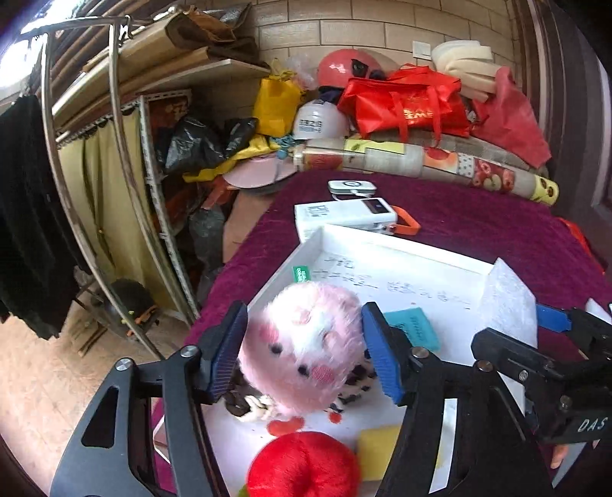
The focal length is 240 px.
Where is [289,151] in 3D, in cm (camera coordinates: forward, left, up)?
(70.3, 4.3, 31.3)

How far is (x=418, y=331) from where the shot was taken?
0.175m

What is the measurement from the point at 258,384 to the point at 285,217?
0.330 meters

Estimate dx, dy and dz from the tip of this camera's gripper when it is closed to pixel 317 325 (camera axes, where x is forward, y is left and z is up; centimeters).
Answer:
(-2.5, -0.7, 0.0)

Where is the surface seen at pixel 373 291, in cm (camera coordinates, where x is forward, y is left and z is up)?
(25.5, -7.9, -4.6)

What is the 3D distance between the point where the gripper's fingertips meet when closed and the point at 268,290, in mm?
88

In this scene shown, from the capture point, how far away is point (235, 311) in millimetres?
103

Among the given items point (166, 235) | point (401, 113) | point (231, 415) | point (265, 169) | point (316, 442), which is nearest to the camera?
point (316, 442)

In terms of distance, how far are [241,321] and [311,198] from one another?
38.4 cm

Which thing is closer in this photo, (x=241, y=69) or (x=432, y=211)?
(x=432, y=211)

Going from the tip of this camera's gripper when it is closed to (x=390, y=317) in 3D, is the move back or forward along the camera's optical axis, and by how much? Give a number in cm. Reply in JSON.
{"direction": "forward", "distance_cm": 6.0}

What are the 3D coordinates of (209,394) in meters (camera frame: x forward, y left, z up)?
(0.061, 0.030, -0.047)

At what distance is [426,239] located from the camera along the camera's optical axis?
33.7 centimetres

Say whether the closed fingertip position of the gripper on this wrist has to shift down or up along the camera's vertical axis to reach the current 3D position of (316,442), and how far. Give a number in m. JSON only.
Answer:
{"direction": "down", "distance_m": 0.073}

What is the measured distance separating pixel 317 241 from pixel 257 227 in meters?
0.128

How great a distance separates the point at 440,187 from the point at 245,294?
518 millimetres

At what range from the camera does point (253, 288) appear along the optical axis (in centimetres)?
26.8

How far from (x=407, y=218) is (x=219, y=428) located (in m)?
0.391

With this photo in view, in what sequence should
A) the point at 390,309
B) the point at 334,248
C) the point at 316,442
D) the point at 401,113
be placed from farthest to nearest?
the point at 401,113, the point at 334,248, the point at 390,309, the point at 316,442

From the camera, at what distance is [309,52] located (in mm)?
728

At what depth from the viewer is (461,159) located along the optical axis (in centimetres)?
49.8

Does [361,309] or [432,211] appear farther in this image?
[432,211]

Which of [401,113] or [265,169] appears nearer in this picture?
[401,113]

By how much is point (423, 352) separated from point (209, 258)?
0.987m

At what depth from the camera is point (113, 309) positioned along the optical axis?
0.688 metres

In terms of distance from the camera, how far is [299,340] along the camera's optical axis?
0.331ft

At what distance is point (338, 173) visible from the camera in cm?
56.7
